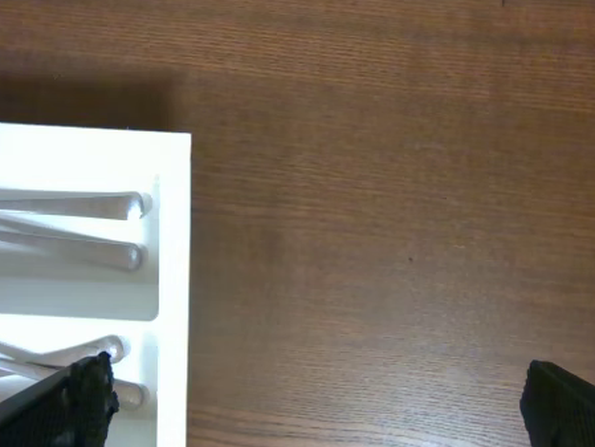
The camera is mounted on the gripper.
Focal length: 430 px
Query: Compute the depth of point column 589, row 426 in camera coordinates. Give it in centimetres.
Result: 7.0 centimeters
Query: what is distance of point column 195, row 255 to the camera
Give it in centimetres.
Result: 31.3 centimeters
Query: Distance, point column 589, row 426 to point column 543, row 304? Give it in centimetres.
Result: 26.9 centimeters
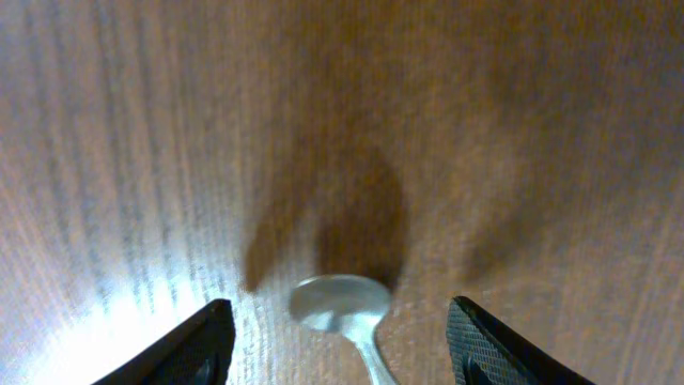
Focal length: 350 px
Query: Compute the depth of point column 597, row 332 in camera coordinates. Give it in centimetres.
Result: 11.1 centimeters
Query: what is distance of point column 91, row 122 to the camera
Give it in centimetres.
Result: 8.6 centimeters
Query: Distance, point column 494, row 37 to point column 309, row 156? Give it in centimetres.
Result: 5.2 centimeters
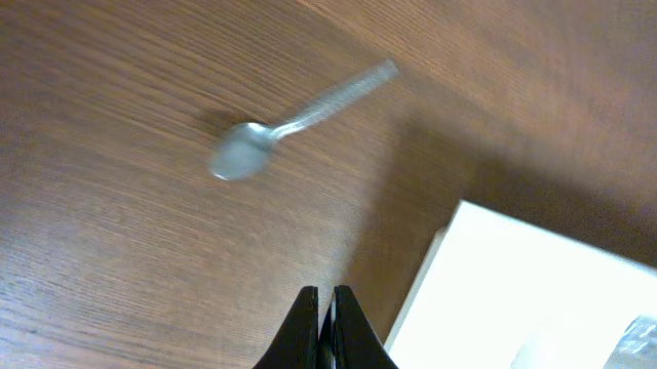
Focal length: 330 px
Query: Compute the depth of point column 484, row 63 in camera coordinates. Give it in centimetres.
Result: 22.7 centimeters
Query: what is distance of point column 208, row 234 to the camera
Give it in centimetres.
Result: 22.4 centimeters
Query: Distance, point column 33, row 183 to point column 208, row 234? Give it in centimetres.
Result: 10.5 centimeters
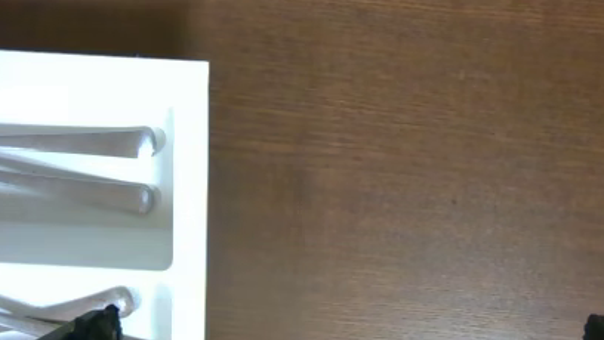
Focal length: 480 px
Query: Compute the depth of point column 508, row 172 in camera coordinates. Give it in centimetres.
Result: 29.6 centimeters
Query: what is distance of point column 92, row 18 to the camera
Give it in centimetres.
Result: 31.4 centimeters
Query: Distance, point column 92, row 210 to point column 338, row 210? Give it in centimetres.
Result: 15.6 centimeters
